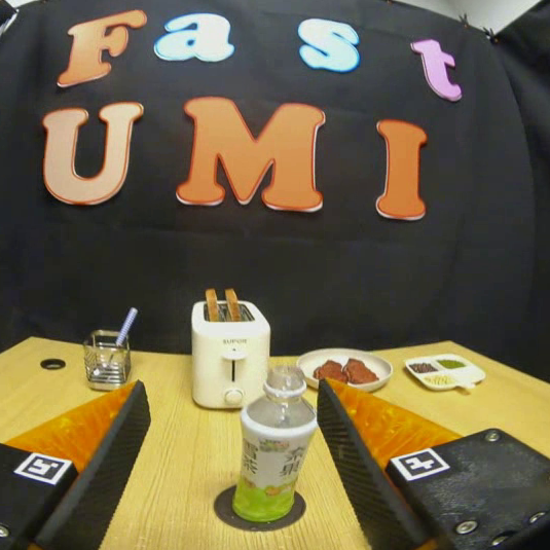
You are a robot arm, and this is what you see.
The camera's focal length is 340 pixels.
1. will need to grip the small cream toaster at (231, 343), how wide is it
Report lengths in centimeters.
11.7 cm
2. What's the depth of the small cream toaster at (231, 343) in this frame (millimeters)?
486 mm
